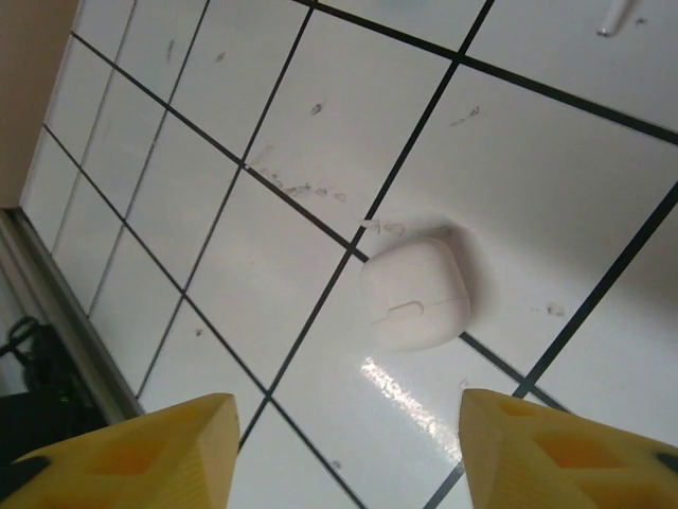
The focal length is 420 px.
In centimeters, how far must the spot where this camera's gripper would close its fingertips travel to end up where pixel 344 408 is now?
12.3

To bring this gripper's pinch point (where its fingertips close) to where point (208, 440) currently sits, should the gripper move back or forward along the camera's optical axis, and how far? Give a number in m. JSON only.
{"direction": "back", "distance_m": 0.017}

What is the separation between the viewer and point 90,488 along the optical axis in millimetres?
57

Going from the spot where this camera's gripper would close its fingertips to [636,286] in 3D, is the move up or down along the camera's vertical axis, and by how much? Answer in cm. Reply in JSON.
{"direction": "up", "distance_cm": 2.5}

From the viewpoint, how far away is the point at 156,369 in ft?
1.002

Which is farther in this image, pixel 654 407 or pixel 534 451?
pixel 654 407

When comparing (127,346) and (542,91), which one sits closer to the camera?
(542,91)

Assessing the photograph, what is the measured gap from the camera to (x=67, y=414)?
345mm

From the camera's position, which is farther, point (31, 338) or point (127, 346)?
point (31, 338)

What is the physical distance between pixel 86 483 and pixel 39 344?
0.422 meters

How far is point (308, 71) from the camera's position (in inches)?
9.21

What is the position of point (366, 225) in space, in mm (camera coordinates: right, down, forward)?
(14, -17, 208)

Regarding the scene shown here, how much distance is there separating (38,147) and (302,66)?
37.1 cm

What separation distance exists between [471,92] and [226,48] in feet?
0.581

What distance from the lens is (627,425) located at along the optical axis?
0.470ft

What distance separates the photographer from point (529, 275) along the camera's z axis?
0.537ft

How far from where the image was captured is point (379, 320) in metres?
0.178

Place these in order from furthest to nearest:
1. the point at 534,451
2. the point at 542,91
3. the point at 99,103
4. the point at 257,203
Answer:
the point at 99,103
the point at 257,203
the point at 542,91
the point at 534,451

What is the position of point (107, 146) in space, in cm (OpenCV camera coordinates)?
(-20.2, -9.8, 36.2)

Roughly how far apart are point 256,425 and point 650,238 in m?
0.213

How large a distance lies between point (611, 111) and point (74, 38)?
47.7cm

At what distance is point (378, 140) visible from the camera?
8.11 inches

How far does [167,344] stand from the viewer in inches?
11.75

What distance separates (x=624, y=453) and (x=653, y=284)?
10.3 cm

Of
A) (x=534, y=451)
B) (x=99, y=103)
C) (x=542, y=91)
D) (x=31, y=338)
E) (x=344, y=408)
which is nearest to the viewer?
(x=534, y=451)

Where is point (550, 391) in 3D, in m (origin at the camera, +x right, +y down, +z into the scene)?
(0.080, 0.050, 0.157)

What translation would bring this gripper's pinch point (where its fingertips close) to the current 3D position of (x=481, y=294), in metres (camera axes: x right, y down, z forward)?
(0.057, -0.020, 0.081)
